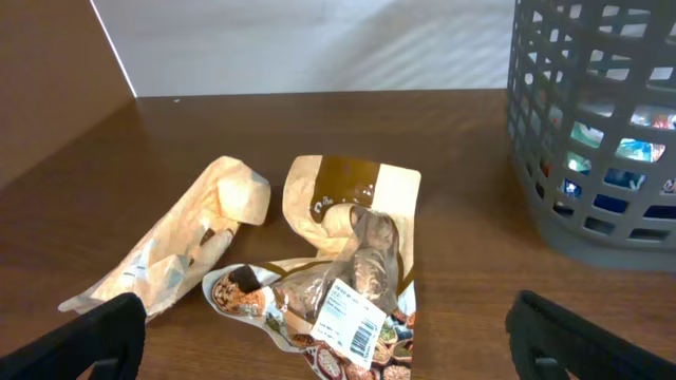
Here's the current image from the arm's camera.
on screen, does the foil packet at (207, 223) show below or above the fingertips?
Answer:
above
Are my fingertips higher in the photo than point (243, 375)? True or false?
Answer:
true
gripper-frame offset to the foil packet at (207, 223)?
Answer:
left 12.6 cm, down 10.0 cm, forward 21.0 cm
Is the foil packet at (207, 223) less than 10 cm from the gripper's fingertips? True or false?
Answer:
false
